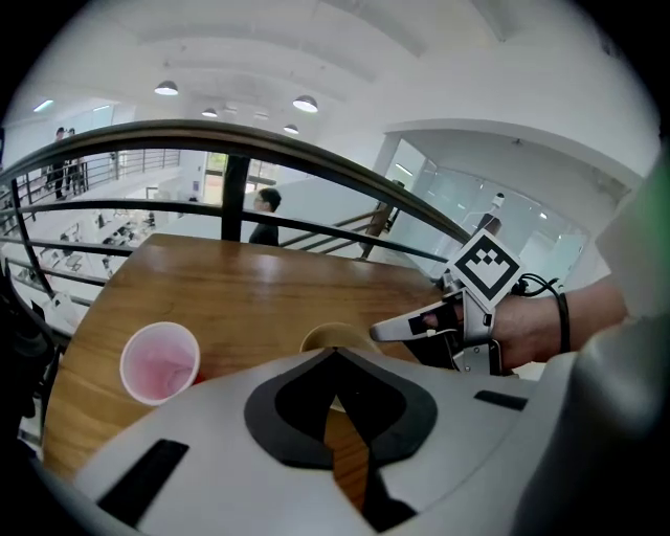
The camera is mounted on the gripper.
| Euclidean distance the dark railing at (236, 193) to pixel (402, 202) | 0.582 m. |
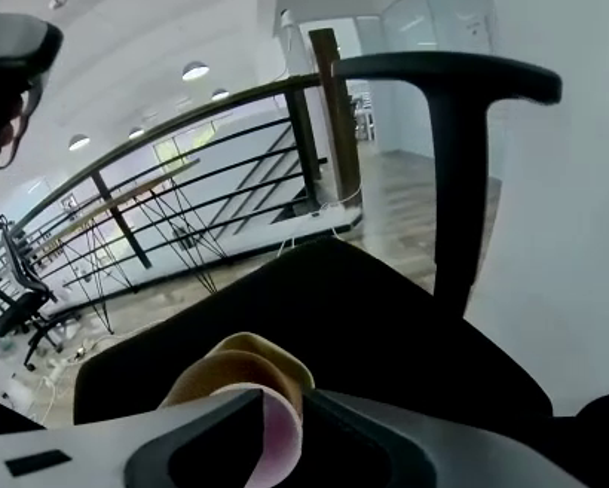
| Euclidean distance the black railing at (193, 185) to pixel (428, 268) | 1.571 m. |
